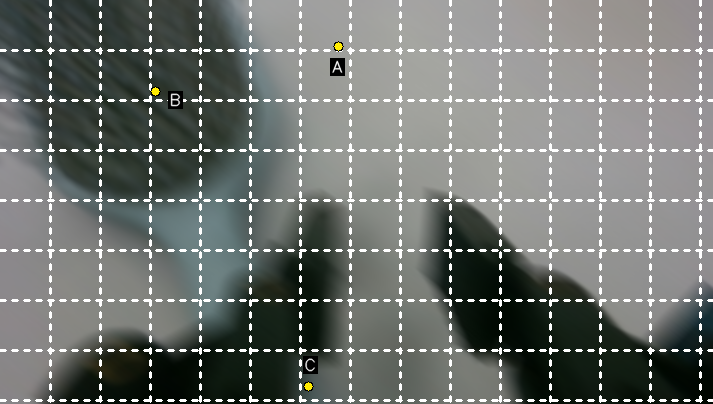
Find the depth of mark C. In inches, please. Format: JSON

{"result_in": 5}

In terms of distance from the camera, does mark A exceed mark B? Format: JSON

{"result": true}

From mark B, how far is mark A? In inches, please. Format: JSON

{"result_in": 3}

